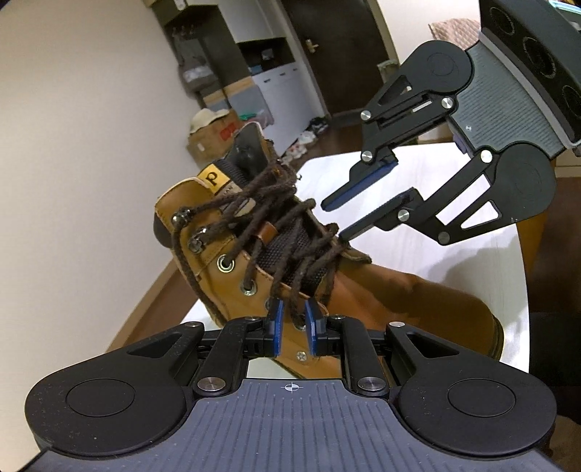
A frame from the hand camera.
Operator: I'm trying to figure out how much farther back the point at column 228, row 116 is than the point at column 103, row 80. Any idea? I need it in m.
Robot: 0.77 metres
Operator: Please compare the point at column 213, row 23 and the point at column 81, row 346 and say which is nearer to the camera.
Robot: the point at column 81, row 346
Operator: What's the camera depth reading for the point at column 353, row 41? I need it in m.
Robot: 2.90 metres
